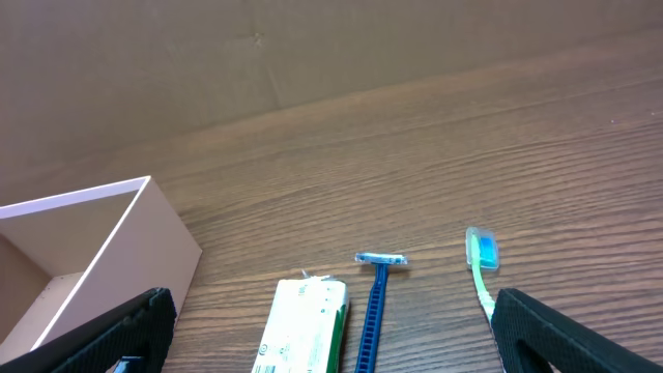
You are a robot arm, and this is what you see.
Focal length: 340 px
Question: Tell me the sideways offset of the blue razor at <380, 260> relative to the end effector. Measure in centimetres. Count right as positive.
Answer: +4.3

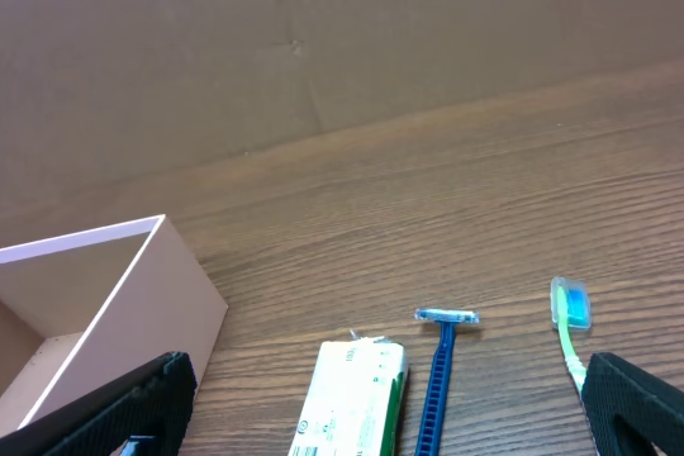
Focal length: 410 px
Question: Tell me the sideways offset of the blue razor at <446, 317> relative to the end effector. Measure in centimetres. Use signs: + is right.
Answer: +4.3

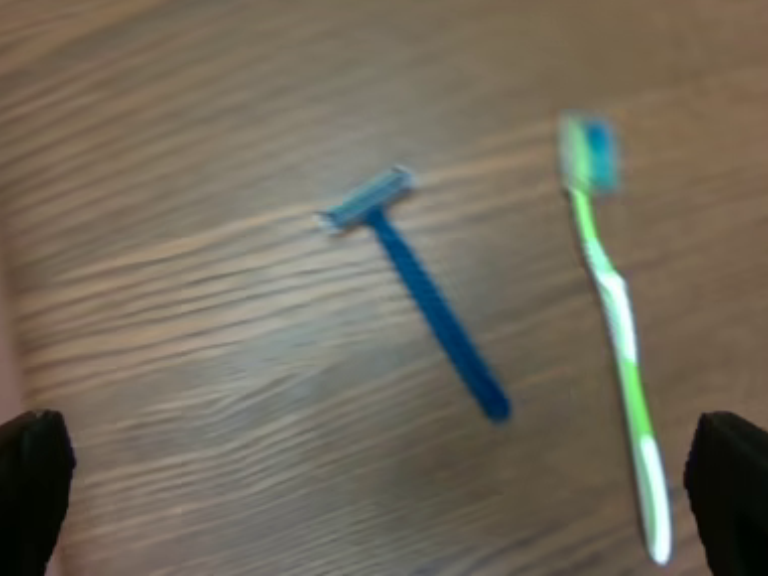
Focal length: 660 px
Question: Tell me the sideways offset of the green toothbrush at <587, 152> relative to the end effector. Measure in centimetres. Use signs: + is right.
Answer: +9.6

